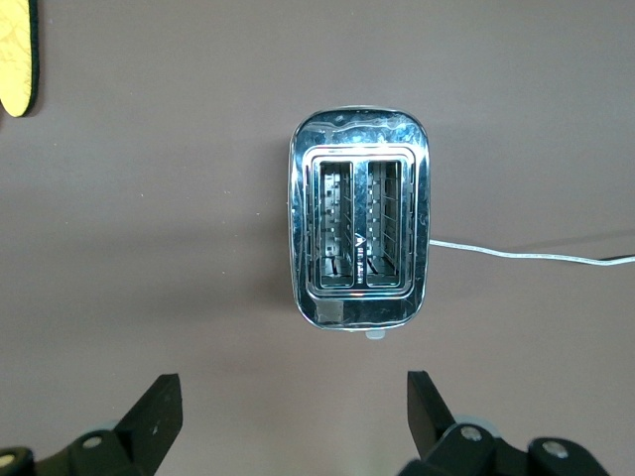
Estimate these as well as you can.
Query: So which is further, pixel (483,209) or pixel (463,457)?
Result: Pixel (483,209).
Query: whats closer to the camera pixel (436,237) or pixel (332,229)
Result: Pixel (332,229).
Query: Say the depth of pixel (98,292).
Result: 0.616m.
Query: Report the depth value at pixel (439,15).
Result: 0.556m.
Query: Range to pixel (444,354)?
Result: 0.639m.
